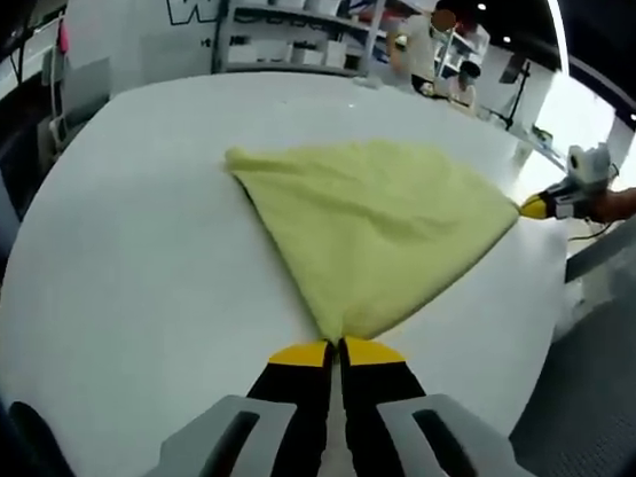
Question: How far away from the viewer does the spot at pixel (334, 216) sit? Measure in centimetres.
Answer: I'd estimate 19.1 cm.

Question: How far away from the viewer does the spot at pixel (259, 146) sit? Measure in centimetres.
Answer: I'd estimate 28.9 cm.

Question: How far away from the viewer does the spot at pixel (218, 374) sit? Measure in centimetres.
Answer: I'd estimate 10.4 cm.

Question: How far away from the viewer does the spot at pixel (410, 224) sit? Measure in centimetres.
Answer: I'd estimate 19.9 cm.

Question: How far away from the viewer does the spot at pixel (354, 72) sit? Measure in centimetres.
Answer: I'd estimate 217.8 cm.

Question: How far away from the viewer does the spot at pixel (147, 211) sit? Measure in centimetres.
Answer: I'd estimate 17.7 cm.

